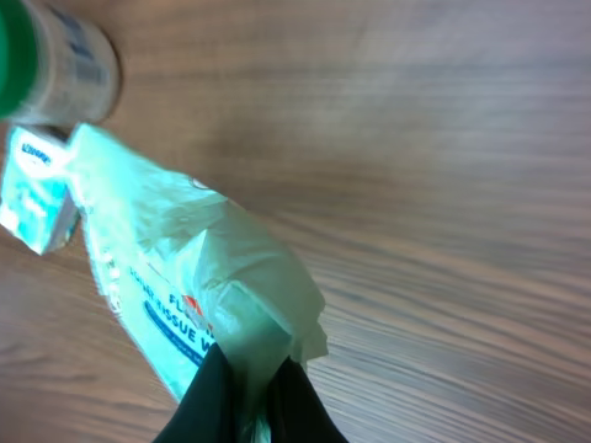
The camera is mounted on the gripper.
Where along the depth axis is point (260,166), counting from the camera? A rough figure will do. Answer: About 9 in.
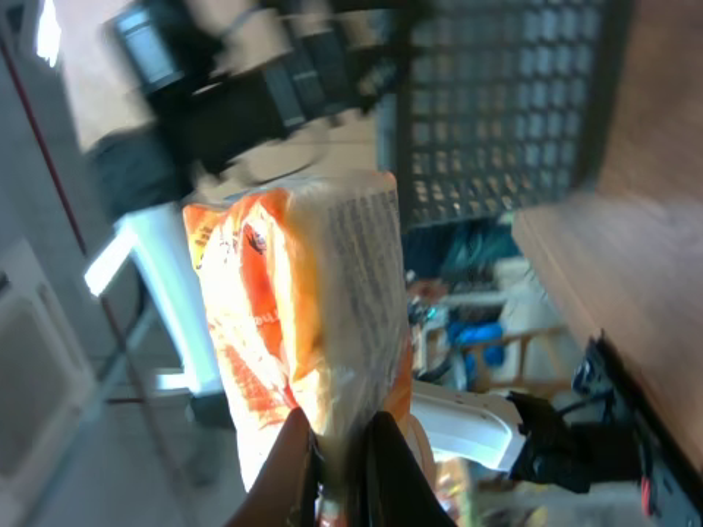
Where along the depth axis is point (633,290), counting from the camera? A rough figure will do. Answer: About 21 in.
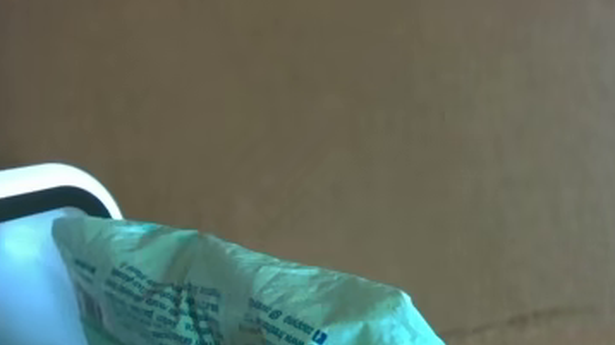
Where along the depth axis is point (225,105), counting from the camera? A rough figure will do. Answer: About 9 in.
